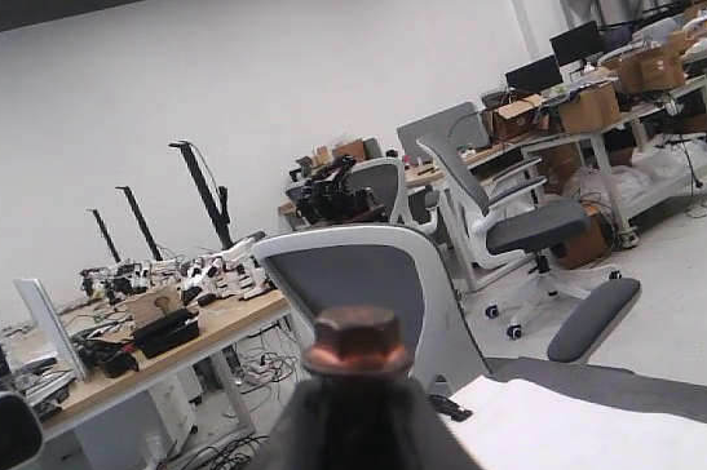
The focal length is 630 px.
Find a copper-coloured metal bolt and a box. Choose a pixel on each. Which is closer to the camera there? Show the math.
Copper-coloured metal bolt: pixel (357, 337), depth ~ 10.9 cm
Box: pixel (592, 110), depth ~ 315.1 cm
Comparison: 10.9 < 315.1
Answer: copper-coloured metal bolt
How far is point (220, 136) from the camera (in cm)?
468.7
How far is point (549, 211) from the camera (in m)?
2.927
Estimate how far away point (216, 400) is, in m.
3.429
